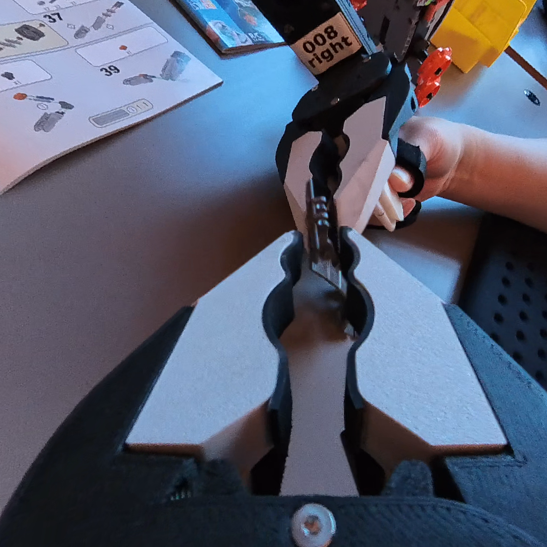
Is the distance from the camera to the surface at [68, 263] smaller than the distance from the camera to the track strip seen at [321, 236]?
no
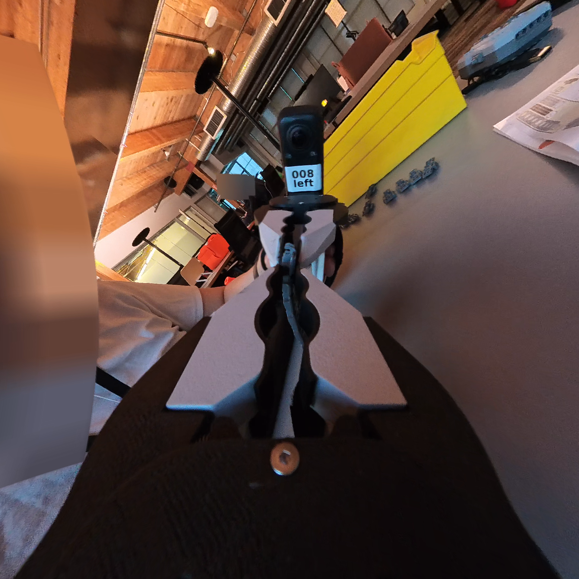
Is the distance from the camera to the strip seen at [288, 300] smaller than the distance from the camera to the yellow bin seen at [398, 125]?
yes
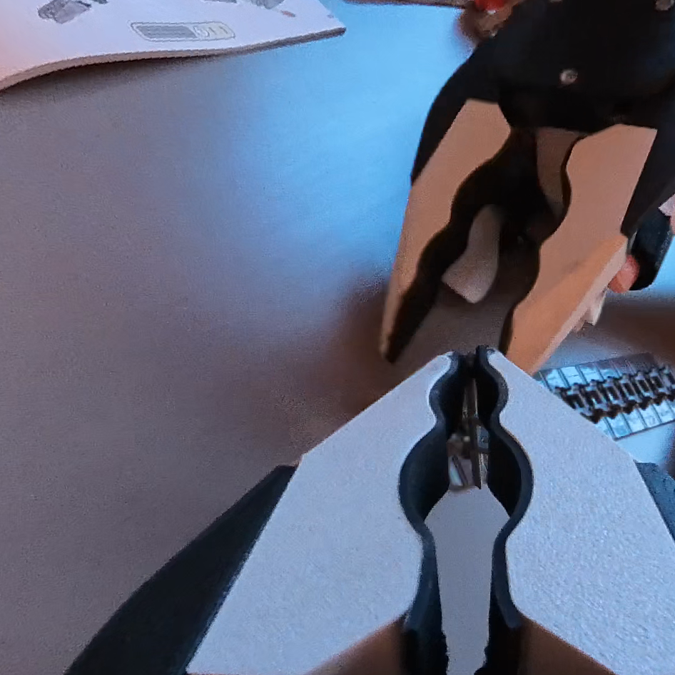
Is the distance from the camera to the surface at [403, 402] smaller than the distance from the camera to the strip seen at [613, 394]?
yes
